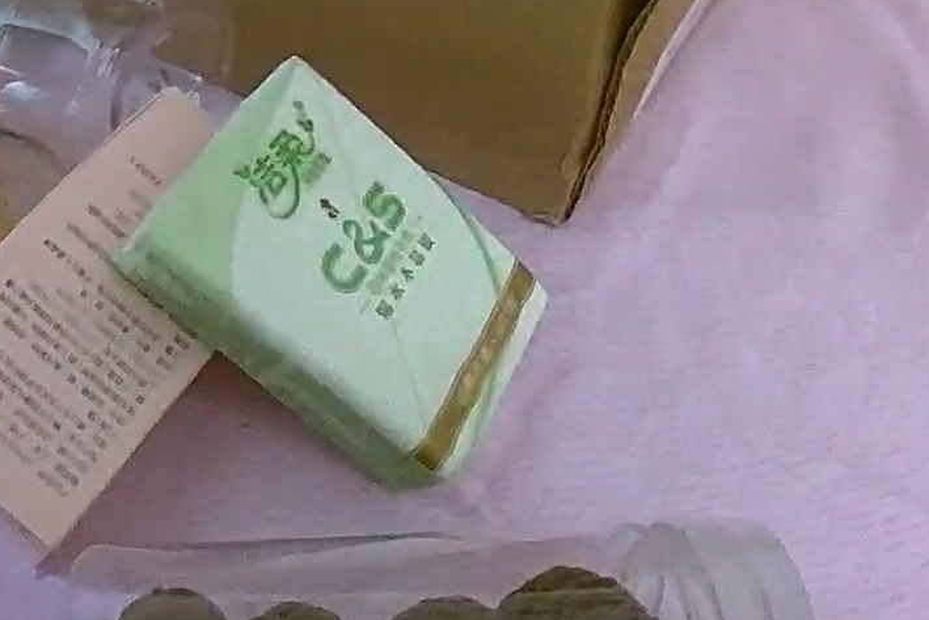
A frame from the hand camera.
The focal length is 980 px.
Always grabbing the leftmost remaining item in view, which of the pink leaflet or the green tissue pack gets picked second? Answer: the green tissue pack
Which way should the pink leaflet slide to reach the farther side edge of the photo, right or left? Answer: right
